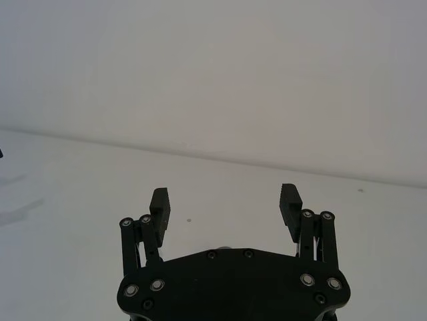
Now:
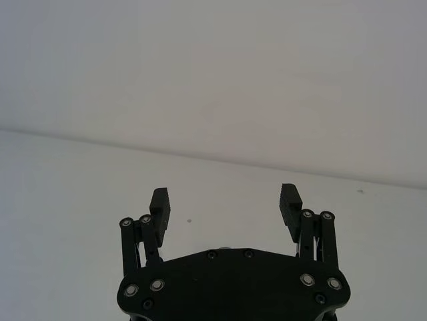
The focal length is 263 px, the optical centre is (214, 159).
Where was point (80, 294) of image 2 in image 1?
[80, 294]
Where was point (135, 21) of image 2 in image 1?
[135, 22]
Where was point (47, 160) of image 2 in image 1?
[48, 160]
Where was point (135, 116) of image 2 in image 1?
[136, 116]
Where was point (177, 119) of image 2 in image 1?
[177, 119]
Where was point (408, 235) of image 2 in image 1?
[408, 234]
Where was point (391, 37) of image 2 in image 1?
[391, 36]
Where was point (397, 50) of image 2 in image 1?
[396, 49]
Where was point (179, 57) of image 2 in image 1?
[178, 57]
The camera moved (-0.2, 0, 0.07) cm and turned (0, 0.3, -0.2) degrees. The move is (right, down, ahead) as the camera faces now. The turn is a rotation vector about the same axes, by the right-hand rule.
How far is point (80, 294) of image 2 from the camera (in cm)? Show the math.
In image 1: (80, 294)
Lens distortion: small
With the camera's turn undone = (80, 294) rotated by (0, -0.3, 0.2) degrees = (78, 294)
Shift in x = 78 - 80 = -2 px, too small to triangulate
Estimated depth ≈ 27.0 cm
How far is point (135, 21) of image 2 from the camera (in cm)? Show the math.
In image 1: (135, 22)
Lens distortion: small
With the camera's turn undone = (135, 22) rotated by (0, -0.3, 0.2) degrees = (134, 22)
Shift in x = 134 - 135 = -1 px, too small to triangulate
Estimated depth ≈ 40.8 cm
